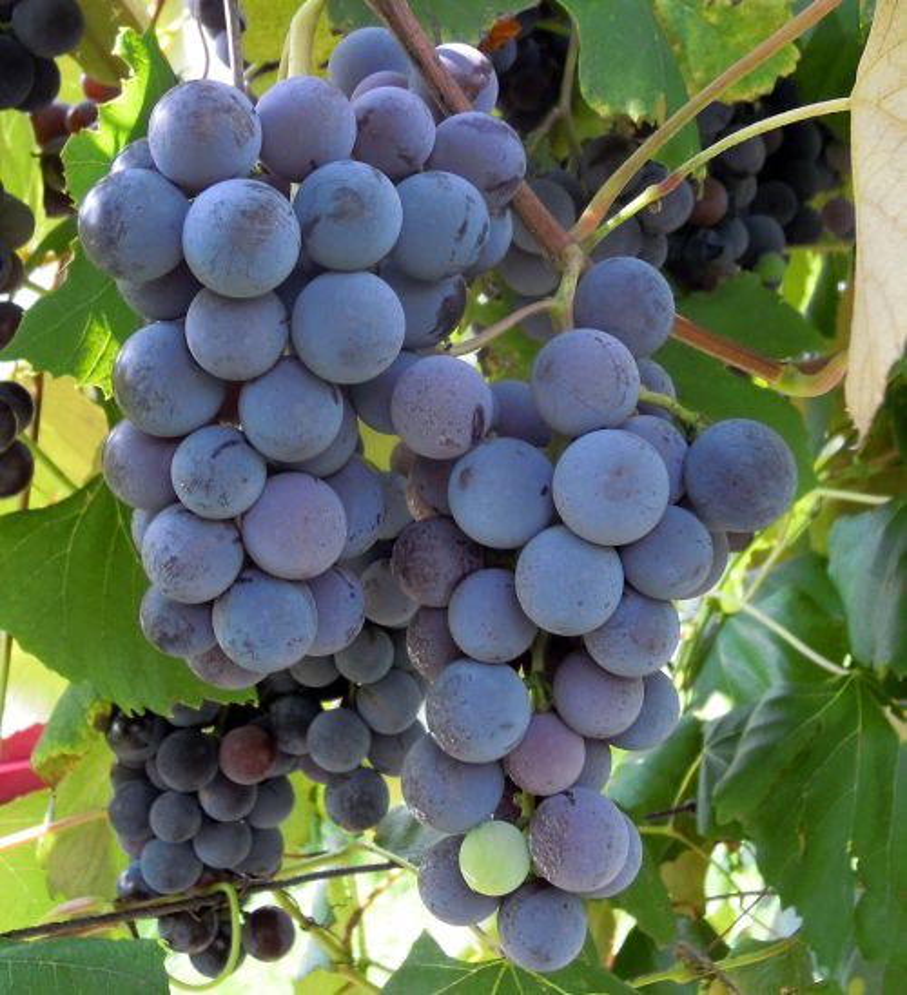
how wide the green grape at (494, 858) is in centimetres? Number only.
1.1

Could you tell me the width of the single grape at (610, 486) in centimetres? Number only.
1.7

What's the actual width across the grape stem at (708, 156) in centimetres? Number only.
0.2

